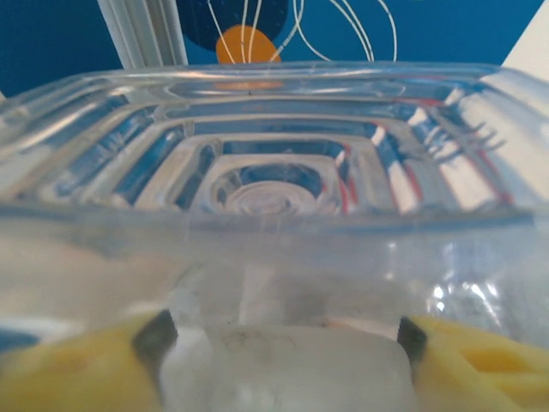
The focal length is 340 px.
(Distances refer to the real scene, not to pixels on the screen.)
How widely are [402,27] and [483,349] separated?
227 millimetres

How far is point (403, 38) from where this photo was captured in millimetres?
236

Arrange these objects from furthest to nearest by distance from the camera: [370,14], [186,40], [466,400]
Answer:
[186,40], [370,14], [466,400]

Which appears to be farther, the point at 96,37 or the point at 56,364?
the point at 96,37

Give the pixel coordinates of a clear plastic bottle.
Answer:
(274, 189)

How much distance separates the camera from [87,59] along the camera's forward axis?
0.856 feet

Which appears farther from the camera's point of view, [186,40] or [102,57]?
[186,40]

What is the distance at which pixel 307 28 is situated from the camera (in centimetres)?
25.3

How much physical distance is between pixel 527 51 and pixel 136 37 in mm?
284

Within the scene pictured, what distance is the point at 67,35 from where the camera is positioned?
9.45 inches

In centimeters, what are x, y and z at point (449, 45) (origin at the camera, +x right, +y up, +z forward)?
(12.1, 11.1, 23.0)

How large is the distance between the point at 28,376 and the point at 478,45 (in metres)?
0.28

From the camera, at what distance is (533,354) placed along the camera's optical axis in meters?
0.07

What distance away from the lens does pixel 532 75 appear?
0.23 metres

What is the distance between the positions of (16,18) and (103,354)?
25.2 centimetres

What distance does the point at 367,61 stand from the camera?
0.847 feet

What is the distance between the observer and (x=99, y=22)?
24.7cm

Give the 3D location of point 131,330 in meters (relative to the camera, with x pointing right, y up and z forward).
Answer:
(-0.034, -0.030, 0.080)
